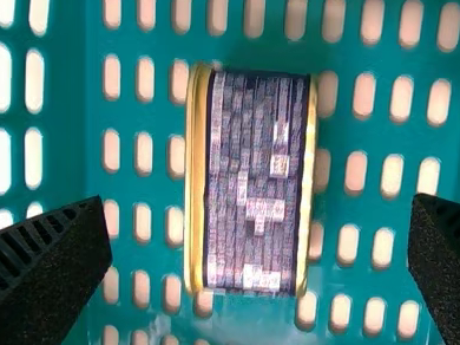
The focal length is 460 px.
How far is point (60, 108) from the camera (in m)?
0.224
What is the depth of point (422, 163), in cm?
23.0
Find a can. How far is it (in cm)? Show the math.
Position in the image: (254, 181)
Endpoints: (240, 292), (255, 72)
Span in the image = sqrt((255 - 240)^2 + (292 - 72)^2) = 221 px
True span: about 9.1 cm
Distance = focal length * true span / span in the image = 460 * 9.1 / 221 = 18.9 cm
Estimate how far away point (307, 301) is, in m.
0.249
